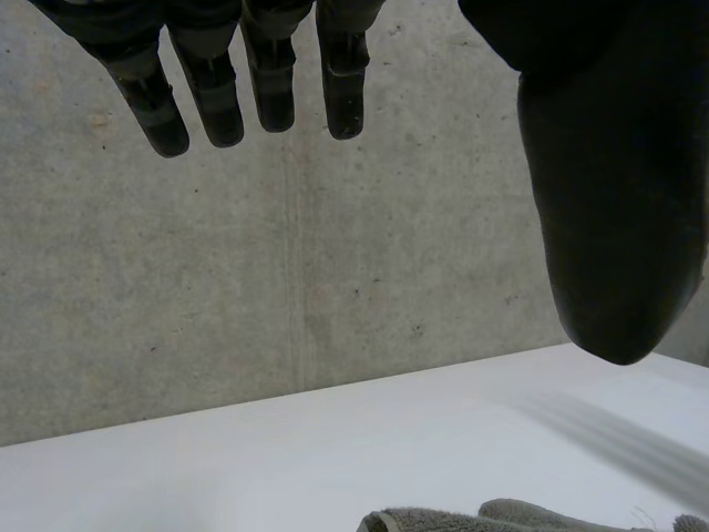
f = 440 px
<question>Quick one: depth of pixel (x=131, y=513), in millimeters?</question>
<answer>Approximately 418 mm.</answer>
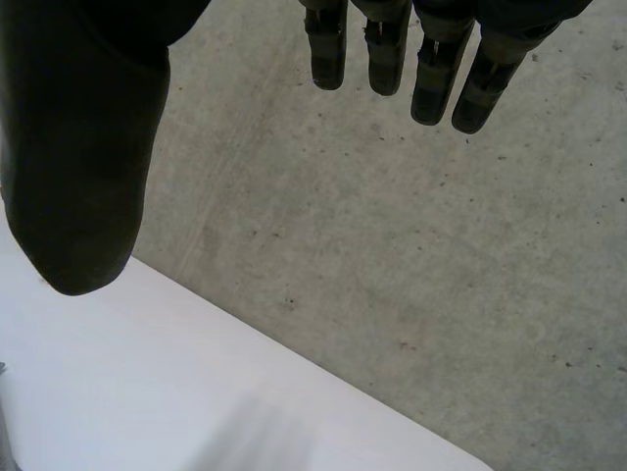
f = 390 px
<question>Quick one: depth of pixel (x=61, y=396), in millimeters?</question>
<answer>Approximately 362 mm.</answer>
